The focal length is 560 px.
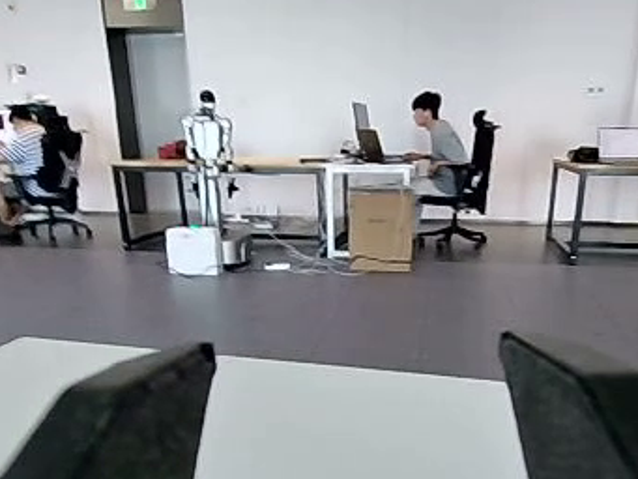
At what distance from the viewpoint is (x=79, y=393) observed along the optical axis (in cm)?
6.8

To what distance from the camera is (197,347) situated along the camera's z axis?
9.3 centimetres

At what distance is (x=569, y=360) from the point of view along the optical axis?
73 millimetres

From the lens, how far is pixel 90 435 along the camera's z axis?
2.40 inches

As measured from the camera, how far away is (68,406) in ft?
0.214

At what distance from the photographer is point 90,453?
0.195 ft
